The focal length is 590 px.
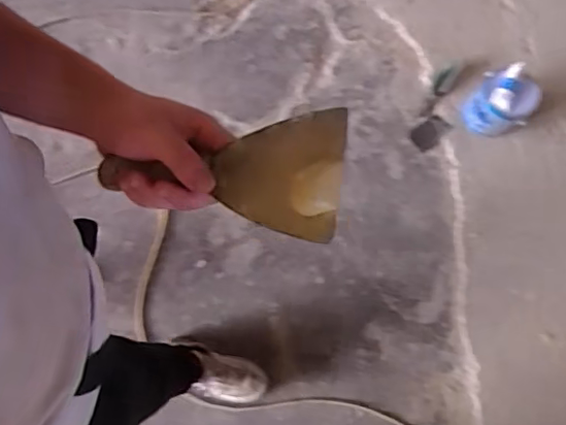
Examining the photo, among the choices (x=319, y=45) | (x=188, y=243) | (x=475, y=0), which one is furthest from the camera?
(x=475, y=0)

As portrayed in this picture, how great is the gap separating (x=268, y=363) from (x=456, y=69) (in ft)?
3.546

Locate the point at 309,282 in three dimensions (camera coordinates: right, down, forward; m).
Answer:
(0.075, 0.194, 1.656)

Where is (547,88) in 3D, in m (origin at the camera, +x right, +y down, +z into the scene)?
(0.838, -0.393, 1.878)

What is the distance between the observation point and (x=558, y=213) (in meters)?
1.766

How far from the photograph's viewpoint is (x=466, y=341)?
168.8cm

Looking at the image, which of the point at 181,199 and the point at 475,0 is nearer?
the point at 181,199

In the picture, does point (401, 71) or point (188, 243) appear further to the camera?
point (401, 71)

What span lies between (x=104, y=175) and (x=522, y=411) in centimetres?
155.1

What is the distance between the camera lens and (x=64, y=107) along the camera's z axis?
18.71 inches

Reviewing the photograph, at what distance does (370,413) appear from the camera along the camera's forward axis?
160.5 centimetres

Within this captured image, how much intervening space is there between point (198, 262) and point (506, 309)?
89.0 cm

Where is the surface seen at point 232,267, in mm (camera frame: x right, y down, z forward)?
(-140, 153, 1641)

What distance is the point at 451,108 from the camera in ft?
5.914

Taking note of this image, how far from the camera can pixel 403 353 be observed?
5.449 feet

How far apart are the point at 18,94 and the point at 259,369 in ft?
3.967

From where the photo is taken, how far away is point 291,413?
5.217 feet

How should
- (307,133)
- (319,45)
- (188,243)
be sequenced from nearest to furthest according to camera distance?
(307,133) < (188,243) < (319,45)

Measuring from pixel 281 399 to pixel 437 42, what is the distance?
1281 millimetres

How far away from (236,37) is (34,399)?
1493 mm

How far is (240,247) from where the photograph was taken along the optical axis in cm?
166.2

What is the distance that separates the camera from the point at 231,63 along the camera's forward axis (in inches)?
71.00

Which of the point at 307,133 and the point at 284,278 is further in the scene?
the point at 284,278
